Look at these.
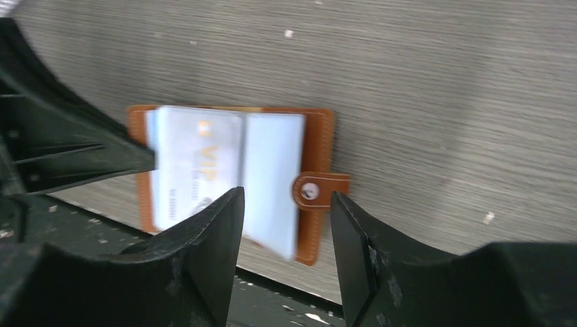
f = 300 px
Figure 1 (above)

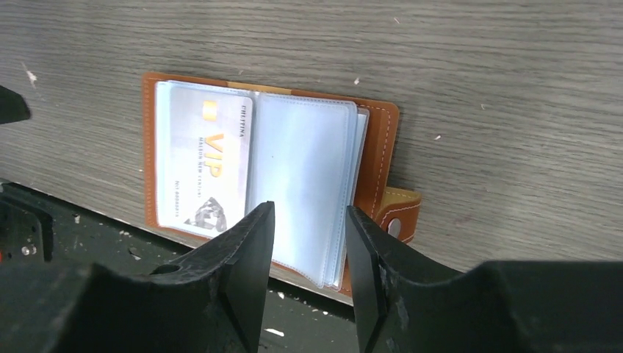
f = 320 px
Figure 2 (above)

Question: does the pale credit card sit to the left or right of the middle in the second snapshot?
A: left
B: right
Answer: A

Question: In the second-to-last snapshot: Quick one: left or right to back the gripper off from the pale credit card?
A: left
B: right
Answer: B

